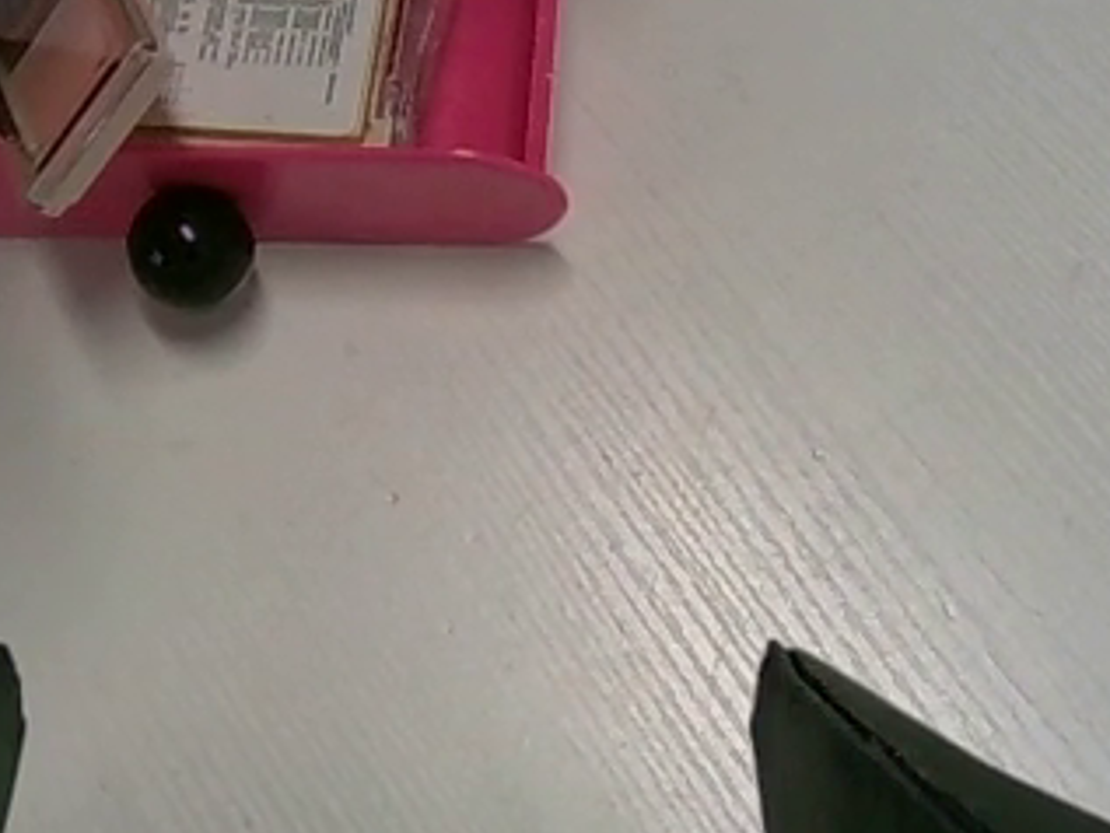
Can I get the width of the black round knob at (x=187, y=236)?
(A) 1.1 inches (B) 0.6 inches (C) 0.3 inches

A

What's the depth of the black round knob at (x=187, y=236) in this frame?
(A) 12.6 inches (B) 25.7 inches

A

